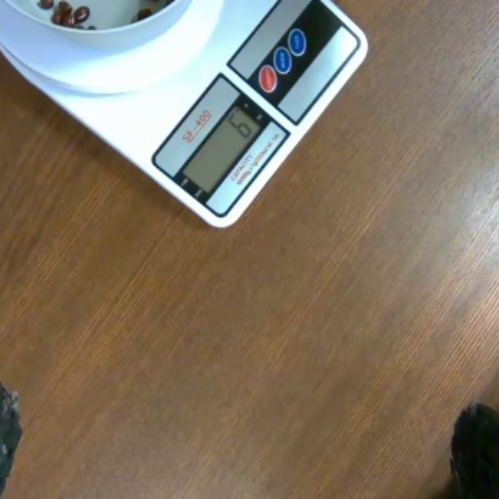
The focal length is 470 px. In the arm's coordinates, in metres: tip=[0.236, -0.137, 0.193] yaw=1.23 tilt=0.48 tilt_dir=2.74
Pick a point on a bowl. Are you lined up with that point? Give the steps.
Bowl: pixel (122, 30)
Where the gripper would land: (231, 319)
Error right in the image: about -0.053 m
Error up in the image: about 0.140 m
Image right, in the arm's axes = (cos(yaw), sin(yaw)) = (cos(1.23), sin(1.23)) = (0.334, 0.942)
Image up, in the arm's axes = (-sin(yaw), cos(yaw)) = (-0.942, 0.334)
Move = error right * image right + error up * image up = -0.053 * (0.334, 0.942) + 0.140 * (-0.942, 0.334) = (-0.150, -0.003) m
New position = tip + move = (0.236, -0.137) + (-0.150, -0.003) = (0.086, -0.140) m
Distance to move = sqrt((-0.150)^2 + (-0.003)^2) = 0.150 m
Lined up (within 0.02 m)? 0.150 >= 0.02, so no
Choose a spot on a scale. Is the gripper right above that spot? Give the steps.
Scale: pixel (203, 101)
Where the gripper would land: (231, 319)
Error right in the image: about -0.019 m
Error up in the image: about 0.131 m
Image right, in the arm's axes = (cos(yaw), sin(yaw)) = (cos(1.23), sin(1.23)) = (0.334, 0.942)
Image up, in the arm's axes = (-sin(yaw), cos(yaw)) = (-0.942, 0.334)
Move = error right * image right + error up * image up = -0.019 * (0.334, 0.942) + 0.131 * (-0.942, 0.334) = (-0.130, 0.026) m
New position = tip + move = (0.236, -0.137) + (-0.130, 0.026) = (0.106, -0.111) m
Distance to move = sqrt((-0.130)^2 + 0.026^2) = 0.133 m
Lined up (within 0.02 m)? 0.133 >= 0.02, so no
